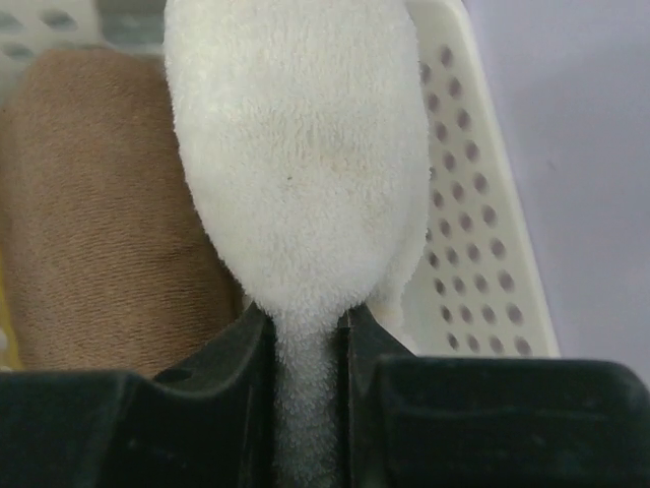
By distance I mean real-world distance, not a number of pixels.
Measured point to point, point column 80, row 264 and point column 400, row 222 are 9.9 cm apart.
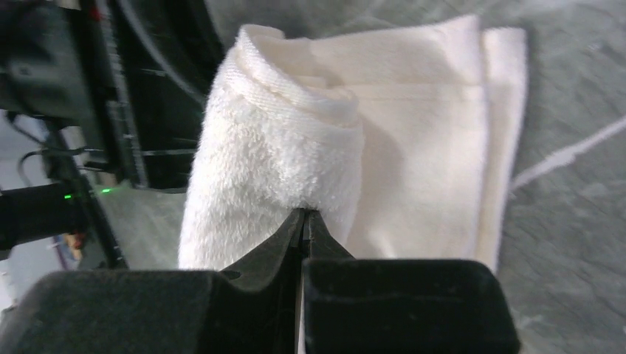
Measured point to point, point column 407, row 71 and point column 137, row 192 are 29.0 cm apart.
